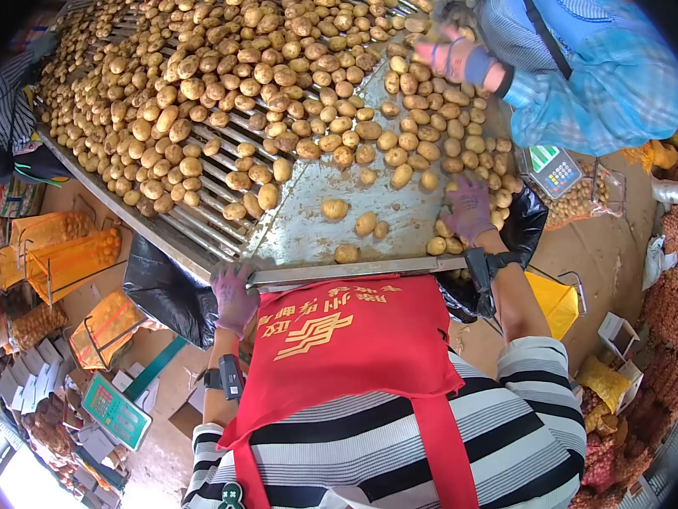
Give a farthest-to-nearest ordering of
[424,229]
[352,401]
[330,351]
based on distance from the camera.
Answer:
[424,229] → [330,351] → [352,401]

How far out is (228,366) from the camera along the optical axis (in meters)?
0.345

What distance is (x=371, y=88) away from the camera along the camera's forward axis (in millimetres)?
484

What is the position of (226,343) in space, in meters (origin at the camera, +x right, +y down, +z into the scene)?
(-0.196, 0.153, 0.406)

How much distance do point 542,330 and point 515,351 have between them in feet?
0.300

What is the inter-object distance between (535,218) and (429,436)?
81.1 cm

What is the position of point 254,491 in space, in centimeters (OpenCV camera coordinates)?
(-6.6, 18.1, 13.0)

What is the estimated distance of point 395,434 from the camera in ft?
0.525

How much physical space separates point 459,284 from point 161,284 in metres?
0.937

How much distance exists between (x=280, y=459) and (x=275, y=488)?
2.8cm

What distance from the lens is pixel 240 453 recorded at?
0.164 metres

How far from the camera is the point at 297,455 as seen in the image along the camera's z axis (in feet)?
0.514

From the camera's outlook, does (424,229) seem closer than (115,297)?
Yes

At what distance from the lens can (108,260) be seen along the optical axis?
1.210 meters

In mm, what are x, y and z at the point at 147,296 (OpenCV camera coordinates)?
(-625, 126, 677)

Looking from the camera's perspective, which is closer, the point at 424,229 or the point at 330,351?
the point at 330,351

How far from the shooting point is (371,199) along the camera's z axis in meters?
0.543

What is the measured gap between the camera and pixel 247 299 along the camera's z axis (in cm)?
45.0

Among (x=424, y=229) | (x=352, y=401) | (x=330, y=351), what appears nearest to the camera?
(x=352, y=401)

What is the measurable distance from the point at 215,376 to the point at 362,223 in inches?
15.51

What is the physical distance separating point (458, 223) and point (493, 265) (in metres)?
0.122

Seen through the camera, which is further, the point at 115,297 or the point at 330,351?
the point at 115,297

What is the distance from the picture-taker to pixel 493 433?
0.454ft
